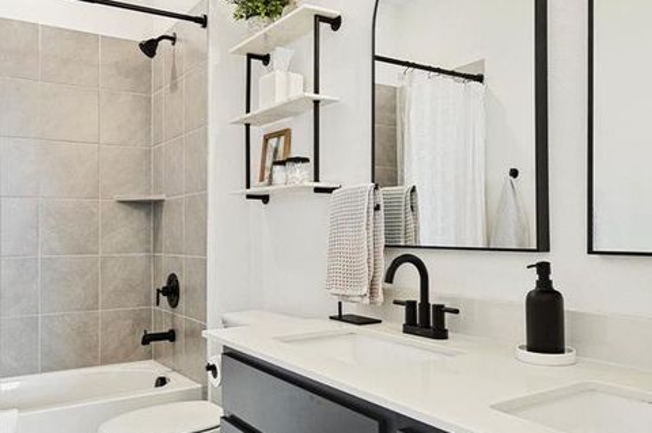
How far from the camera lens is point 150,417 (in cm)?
218

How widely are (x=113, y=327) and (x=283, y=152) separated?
1.52 metres

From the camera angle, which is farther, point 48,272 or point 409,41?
point 48,272

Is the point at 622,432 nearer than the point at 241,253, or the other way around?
the point at 622,432

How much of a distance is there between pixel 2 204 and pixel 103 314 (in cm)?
79

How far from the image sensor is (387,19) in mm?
1928

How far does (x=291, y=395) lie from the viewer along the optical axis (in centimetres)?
136

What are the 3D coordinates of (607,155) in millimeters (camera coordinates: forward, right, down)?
(1329, 614, -132)

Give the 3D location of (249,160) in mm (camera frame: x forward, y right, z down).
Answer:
(2654, -360, -252)

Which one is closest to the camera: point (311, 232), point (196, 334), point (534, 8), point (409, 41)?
point (534, 8)

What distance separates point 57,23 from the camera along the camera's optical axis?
10.1 ft

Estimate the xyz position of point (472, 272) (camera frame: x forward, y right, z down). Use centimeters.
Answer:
(164, 40, 16)

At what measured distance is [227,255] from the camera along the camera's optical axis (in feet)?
8.54

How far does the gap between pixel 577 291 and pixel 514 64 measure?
0.59 meters

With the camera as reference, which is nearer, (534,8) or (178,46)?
(534,8)

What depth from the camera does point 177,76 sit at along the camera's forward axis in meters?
2.98

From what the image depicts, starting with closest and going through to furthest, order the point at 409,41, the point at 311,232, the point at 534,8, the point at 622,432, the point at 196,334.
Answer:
1. the point at 622,432
2. the point at 534,8
3. the point at 409,41
4. the point at 311,232
5. the point at 196,334

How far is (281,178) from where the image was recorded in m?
2.21

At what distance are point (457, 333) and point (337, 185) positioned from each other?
736mm

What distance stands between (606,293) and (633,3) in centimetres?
62

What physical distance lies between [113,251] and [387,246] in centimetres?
188

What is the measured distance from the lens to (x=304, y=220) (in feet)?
7.67

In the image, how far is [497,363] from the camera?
1316 mm
